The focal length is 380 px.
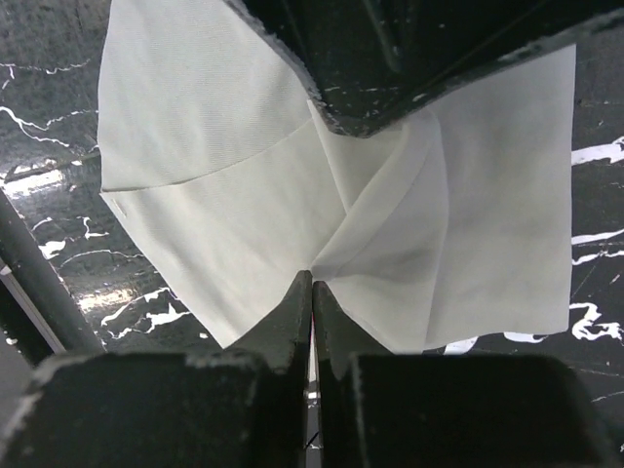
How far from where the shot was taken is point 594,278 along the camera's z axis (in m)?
0.160

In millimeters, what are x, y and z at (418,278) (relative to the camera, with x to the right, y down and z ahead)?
(43, 17, 158)

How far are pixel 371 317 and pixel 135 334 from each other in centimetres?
11.5

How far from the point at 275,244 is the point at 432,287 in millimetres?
68

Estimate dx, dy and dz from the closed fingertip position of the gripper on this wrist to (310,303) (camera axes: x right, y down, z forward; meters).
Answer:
(0.000, 0.000, -0.033)

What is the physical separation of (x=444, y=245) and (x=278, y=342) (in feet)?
0.310

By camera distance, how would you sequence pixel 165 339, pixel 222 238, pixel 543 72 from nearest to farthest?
pixel 543 72, pixel 222 238, pixel 165 339

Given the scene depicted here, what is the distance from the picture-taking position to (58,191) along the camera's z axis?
0.154m

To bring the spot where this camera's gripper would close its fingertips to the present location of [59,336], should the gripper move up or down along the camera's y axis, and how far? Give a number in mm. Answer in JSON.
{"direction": "down", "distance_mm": 34}

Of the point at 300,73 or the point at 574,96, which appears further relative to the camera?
the point at 574,96

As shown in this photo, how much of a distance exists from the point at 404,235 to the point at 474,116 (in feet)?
0.161

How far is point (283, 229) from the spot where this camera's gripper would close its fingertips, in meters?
0.027

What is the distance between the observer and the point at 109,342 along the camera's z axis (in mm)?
189

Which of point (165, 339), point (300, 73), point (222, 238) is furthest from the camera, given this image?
point (165, 339)

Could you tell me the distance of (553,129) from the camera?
133mm

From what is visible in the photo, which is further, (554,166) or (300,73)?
(554,166)

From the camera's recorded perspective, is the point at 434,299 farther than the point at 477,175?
Yes

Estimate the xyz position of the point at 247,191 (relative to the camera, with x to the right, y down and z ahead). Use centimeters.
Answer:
(-2.7, -1.8, 15.0)

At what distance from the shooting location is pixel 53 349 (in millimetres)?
207

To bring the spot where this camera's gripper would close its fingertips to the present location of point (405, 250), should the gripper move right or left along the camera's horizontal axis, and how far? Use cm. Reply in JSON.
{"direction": "right", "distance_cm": 3.7}

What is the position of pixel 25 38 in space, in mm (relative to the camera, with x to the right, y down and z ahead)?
(-99, -68, 130)

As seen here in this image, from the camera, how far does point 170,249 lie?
0.531 ft

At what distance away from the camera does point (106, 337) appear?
188 millimetres

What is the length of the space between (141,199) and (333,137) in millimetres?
80

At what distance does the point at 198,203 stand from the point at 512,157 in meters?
0.120

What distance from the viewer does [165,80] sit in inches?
5.25

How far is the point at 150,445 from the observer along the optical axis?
2.9cm
